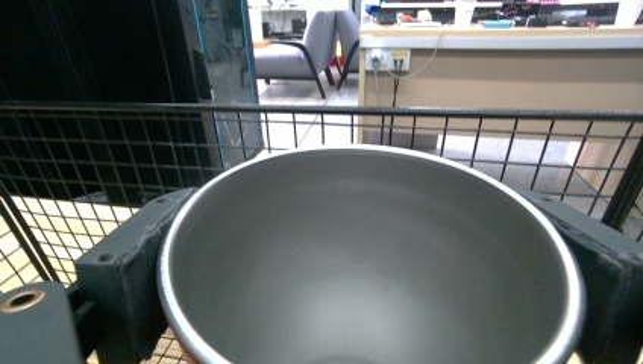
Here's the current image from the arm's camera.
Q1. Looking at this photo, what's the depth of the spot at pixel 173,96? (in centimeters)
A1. 113.3 centimeters

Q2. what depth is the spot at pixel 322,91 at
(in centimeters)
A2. 312.6 centimeters

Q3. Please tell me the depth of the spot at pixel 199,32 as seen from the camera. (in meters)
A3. 1.241 meters

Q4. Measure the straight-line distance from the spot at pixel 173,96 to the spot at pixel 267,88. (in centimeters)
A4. 238.9 centimeters

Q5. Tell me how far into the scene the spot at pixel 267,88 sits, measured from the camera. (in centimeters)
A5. 342.3 centimeters

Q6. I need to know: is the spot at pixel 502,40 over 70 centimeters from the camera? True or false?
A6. true

